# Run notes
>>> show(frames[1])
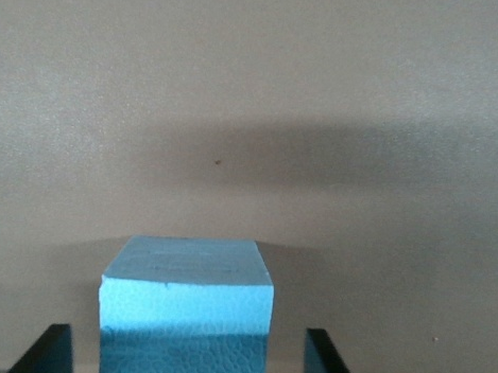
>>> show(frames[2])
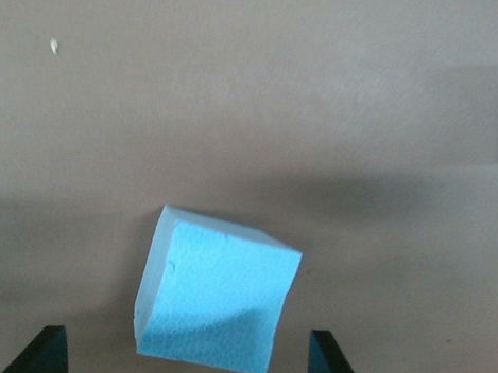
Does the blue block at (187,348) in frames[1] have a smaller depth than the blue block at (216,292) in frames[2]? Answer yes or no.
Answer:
yes
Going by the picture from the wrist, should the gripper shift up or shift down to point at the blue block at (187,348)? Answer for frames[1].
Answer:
up
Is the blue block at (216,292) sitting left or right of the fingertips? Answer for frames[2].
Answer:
right
